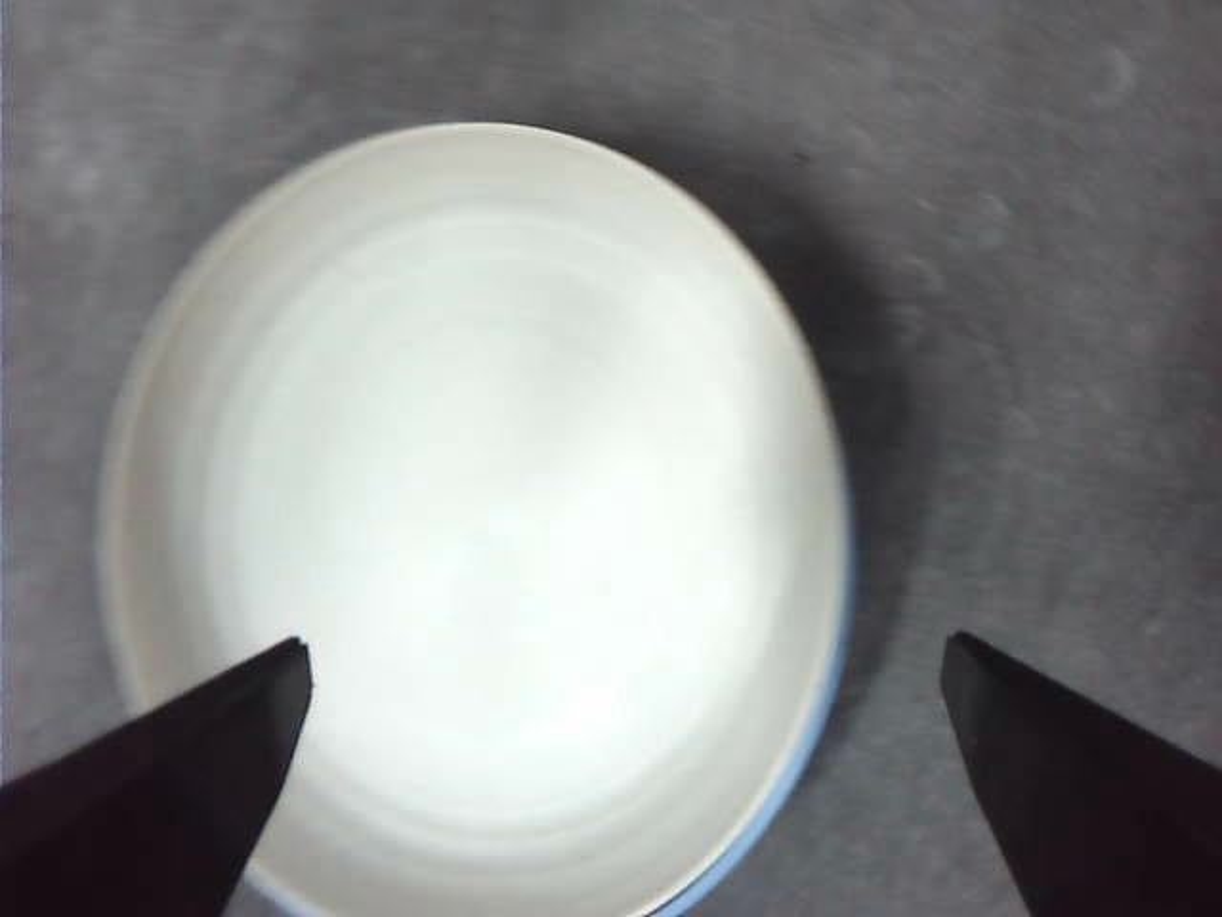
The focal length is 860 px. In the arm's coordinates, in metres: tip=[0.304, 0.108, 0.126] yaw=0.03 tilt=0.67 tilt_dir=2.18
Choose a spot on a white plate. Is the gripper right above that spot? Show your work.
White plate: pixel (472, 419)
Spot straight below the gripper: (774, 644)
Gap right in the picture: about -0.087 m
Gap up in the picture: about 0.061 m
Picture right, in the arm's axes = (cos(yaw), sin(yaw)) = (cos(0.03), sin(0.03)) = (1.000, 0.030)
Picture up, in the arm's axes = (-sin(yaw), cos(yaw)) = (-0.030, 1.000)
Move = gap right * picture right + gap up * picture up = -0.087 * (1.000, 0.030) + 0.061 * (-0.030, 1.000) = (-0.089, 0.058) m
Goal = tip + move = (0.304, 0.108) + (-0.089, 0.058) = (0.215, 0.166) m
Distance to move = sqrt((-0.089)^2 + 0.058^2) = 0.106 m
Lined up (within 0.02 m)? 0.106 >= 0.02, so no
